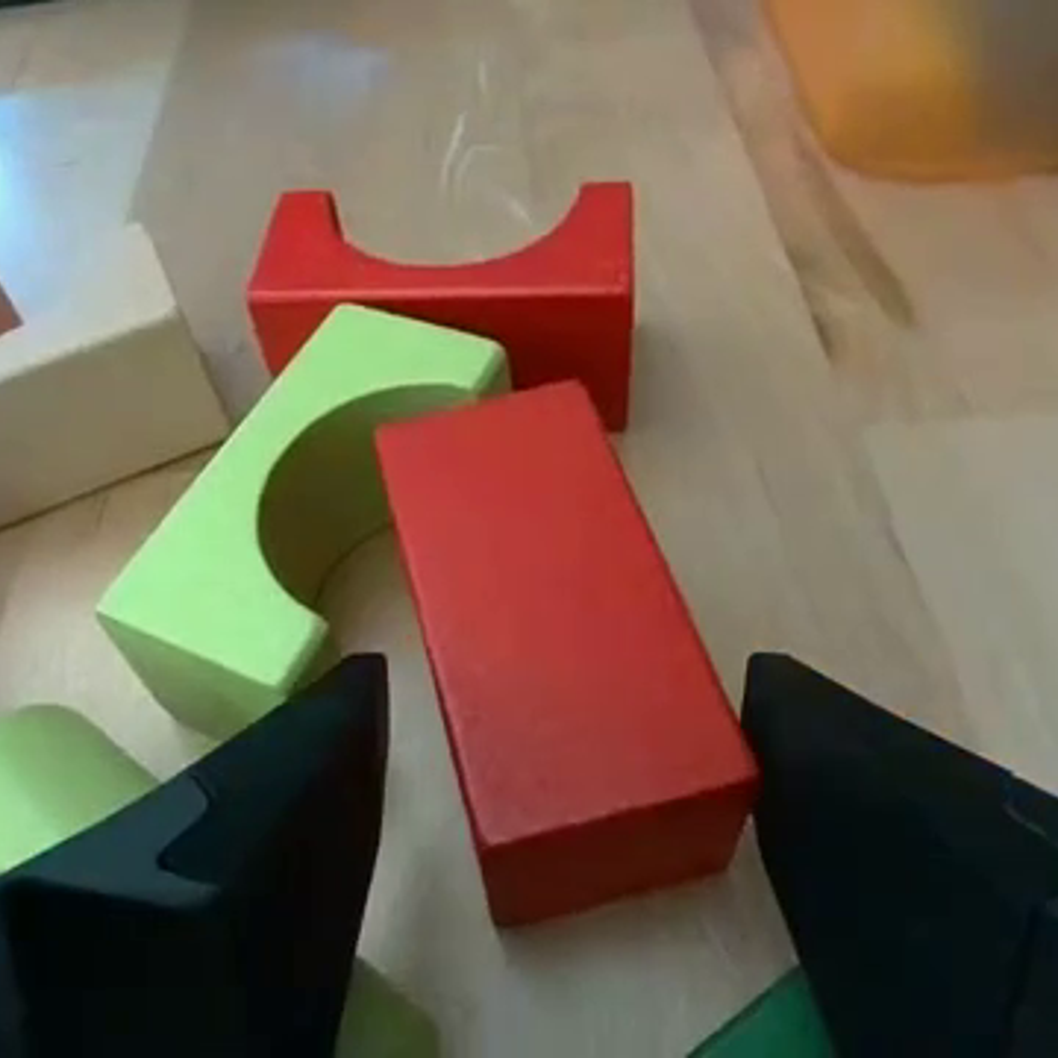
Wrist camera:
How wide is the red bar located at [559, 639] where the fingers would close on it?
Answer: around 2.9 cm
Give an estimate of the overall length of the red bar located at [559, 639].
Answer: around 6.4 cm
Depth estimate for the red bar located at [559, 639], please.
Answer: around 10.5 cm
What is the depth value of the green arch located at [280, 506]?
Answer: around 12.9 cm
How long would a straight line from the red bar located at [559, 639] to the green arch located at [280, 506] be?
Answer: around 4.5 cm
